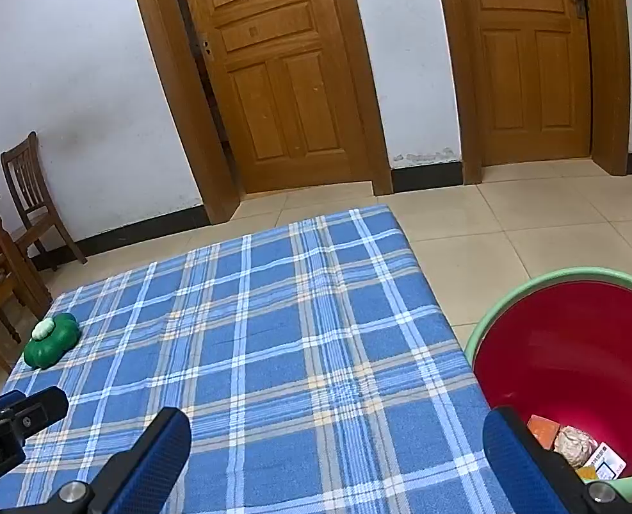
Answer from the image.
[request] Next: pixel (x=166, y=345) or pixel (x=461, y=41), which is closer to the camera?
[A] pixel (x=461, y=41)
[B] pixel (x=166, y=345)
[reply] [B]
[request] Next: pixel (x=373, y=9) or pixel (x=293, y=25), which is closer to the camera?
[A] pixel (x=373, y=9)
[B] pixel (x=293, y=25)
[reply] [A]
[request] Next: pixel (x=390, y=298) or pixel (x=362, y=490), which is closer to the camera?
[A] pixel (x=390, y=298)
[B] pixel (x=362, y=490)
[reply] [B]
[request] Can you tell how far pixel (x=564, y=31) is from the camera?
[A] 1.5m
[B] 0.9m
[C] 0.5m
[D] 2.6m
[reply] [A]
